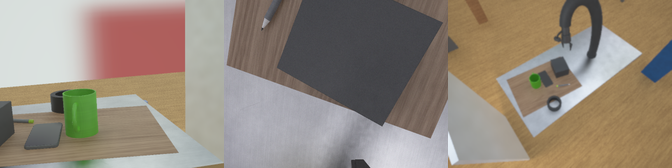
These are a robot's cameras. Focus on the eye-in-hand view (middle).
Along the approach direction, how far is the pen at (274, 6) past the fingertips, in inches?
9.2 in.

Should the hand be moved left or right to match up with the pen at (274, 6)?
Left.

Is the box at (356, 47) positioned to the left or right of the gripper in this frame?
Right.

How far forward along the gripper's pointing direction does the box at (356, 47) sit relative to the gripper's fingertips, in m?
0.118 m.

